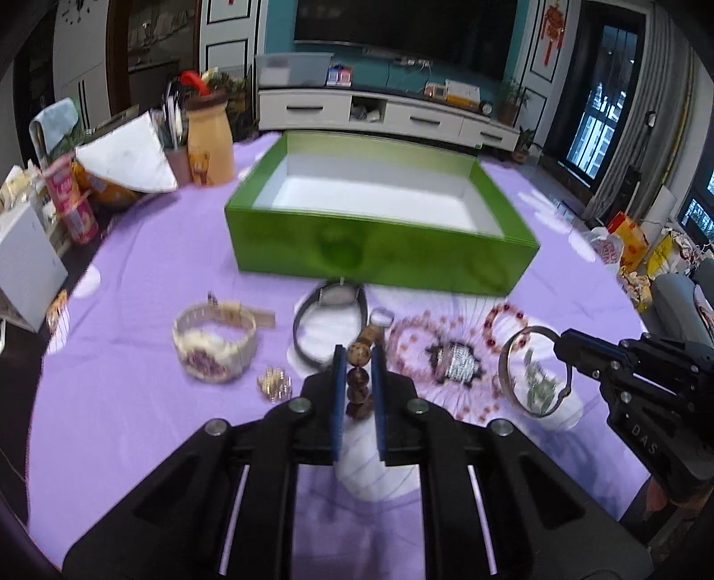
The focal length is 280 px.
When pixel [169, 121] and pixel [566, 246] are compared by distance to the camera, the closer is pixel [169, 121].
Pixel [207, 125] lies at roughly 28.5 cm from the camera.
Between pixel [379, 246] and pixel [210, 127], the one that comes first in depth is pixel [379, 246].
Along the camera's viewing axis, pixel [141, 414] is 13.7 cm out.
